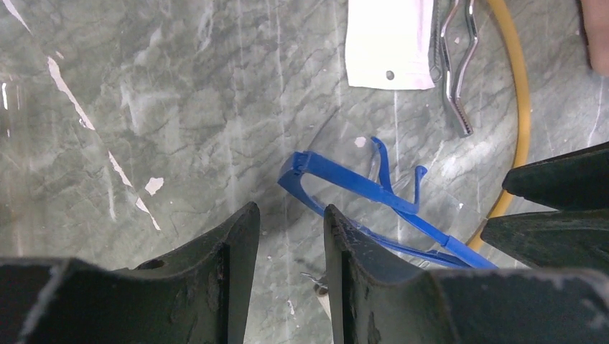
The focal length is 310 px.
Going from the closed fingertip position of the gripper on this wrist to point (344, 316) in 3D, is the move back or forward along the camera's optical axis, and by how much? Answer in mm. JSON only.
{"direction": "back", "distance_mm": 70}

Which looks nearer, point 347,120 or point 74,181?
point 74,181

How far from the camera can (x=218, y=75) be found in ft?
0.482

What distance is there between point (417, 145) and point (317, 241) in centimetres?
9.0

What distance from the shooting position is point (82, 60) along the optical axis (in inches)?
4.94

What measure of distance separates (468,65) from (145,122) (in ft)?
0.662

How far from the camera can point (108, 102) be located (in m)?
0.131

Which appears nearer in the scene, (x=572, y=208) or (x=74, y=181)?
(x=74, y=181)

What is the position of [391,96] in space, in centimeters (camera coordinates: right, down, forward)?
(5.3, -4.7, 18.7)

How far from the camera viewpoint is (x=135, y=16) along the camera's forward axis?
13.0cm

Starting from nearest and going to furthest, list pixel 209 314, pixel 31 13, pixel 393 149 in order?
pixel 209 314 < pixel 31 13 < pixel 393 149

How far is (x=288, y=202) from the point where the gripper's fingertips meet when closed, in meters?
0.021

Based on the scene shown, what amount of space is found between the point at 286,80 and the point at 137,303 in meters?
0.133

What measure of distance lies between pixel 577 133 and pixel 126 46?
34.6 centimetres

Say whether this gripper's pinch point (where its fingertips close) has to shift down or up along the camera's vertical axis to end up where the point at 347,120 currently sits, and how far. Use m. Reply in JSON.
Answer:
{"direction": "up", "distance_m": 0.048}

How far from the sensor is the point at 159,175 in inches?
5.63

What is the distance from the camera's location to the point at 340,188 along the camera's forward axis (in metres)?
0.182

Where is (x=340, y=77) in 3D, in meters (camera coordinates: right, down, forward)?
(0.020, -0.053, 0.172)

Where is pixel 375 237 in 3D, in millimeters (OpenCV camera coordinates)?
(45, 40, 196)

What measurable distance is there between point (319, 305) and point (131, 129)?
0.142 meters

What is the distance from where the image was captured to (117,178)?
13.6 centimetres

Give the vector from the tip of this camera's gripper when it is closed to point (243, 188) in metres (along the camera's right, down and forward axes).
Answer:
(-0.025, -0.010, 0.010)

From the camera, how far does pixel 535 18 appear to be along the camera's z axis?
0.227 m

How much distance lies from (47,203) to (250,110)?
9.6 centimetres

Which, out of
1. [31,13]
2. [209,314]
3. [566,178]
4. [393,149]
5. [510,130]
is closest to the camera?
[209,314]

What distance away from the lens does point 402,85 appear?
18.5 centimetres

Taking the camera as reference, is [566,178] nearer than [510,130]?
Yes
